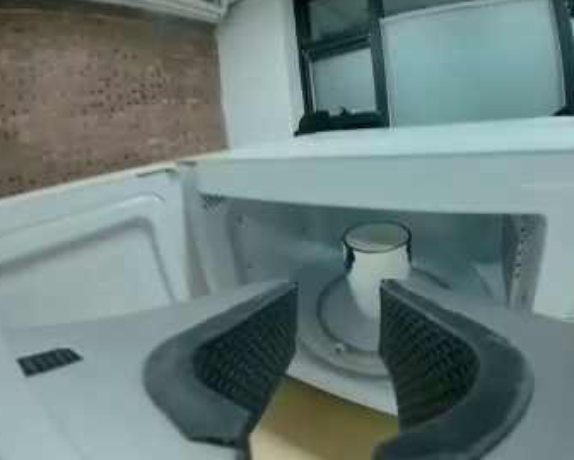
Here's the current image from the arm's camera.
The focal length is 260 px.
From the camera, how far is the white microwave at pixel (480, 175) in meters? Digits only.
0.12

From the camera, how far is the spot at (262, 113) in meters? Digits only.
2.88

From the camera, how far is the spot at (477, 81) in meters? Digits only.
1.64

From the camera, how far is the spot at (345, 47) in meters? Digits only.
2.23

